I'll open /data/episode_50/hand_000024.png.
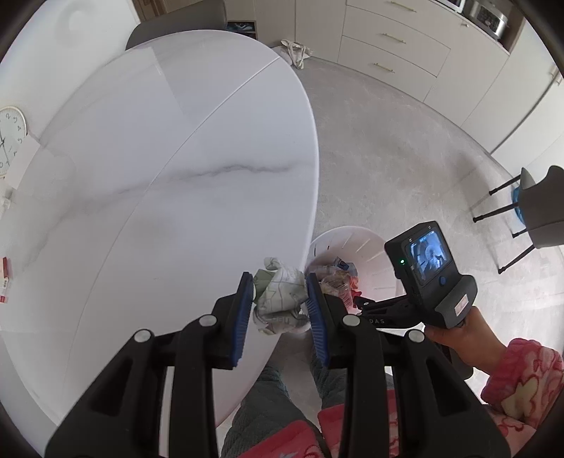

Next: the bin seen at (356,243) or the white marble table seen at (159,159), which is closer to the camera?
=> the white marble table
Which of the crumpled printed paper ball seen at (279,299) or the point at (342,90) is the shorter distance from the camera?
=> the crumpled printed paper ball seen at (279,299)
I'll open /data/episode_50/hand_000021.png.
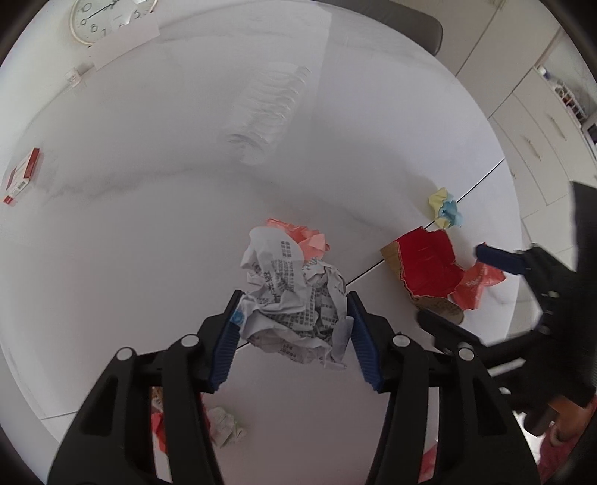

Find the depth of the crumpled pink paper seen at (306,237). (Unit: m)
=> about 0.178 m
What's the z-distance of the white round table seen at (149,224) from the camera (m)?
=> about 0.188 m
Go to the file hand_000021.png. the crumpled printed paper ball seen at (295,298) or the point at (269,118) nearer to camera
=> the crumpled printed paper ball seen at (295,298)
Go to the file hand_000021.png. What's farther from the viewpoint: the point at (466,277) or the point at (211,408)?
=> the point at (466,277)
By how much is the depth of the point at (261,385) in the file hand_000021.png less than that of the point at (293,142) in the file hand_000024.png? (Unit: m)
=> 0.119 m
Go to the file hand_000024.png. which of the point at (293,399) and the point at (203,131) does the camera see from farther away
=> the point at (293,399)
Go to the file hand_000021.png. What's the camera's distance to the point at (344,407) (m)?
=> about 0.160 m
